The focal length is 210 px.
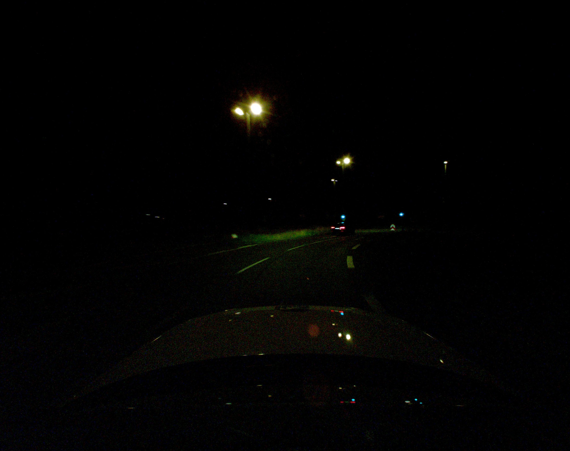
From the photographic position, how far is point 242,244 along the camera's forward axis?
16001mm

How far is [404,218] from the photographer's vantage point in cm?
5282

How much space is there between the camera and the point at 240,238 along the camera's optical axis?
1608 cm

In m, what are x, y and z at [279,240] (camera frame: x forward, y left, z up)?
(18.49, 0.79, -1.39)

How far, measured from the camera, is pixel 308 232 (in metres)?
24.2

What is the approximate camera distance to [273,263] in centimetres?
822

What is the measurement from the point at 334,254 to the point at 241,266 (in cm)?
521

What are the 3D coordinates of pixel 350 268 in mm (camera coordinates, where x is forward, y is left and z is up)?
(7364, -2126, -1506)

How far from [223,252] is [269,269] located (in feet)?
16.0

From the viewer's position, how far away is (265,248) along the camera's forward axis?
13031mm

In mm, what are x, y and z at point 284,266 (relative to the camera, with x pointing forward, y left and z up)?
(7704, 151, -1497)

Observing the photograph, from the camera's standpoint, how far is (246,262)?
324 inches

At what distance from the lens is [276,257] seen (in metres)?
9.53

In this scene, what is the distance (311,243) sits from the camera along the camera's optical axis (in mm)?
16426

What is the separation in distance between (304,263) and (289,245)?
670 cm

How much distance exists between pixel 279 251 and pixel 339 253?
321cm
